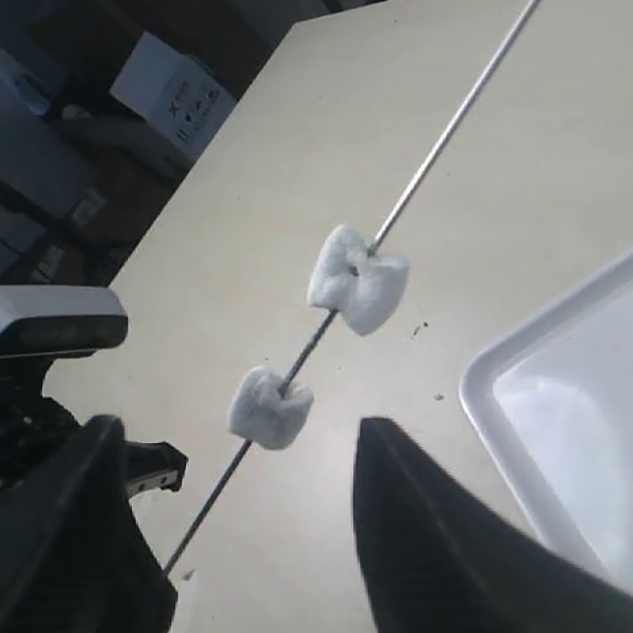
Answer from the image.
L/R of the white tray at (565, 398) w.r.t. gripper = right
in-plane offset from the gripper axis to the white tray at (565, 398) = 0.19 m to the right; 0.12 m down
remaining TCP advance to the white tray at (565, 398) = 0.23 m
